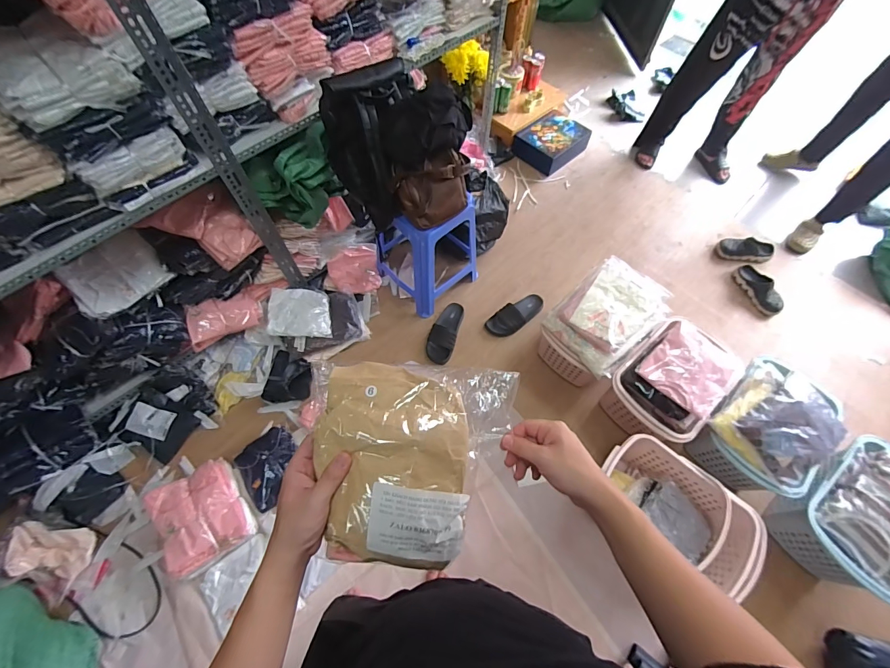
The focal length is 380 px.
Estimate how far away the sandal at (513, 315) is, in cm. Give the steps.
Opposite edges: (490, 334), (539, 296)
Actual span ≈ 26.9 cm
Span in pixels = sqrt((539 - 490)^2 + (334 - 296)^2) = 62 px
Distance from the camera = focal length * actual span / span in pixels = 380 * 26.9 / 62 = 164.9 cm
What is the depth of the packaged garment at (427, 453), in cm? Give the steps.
Opposite edges: (414, 363), (414, 568)
Actual span ≈ 21.1 cm
Span in pixels = 568 - 363 = 205 px
Distance from the camera = focal length * actual span / span in pixels = 380 * 21.1 / 205 = 39.1 cm
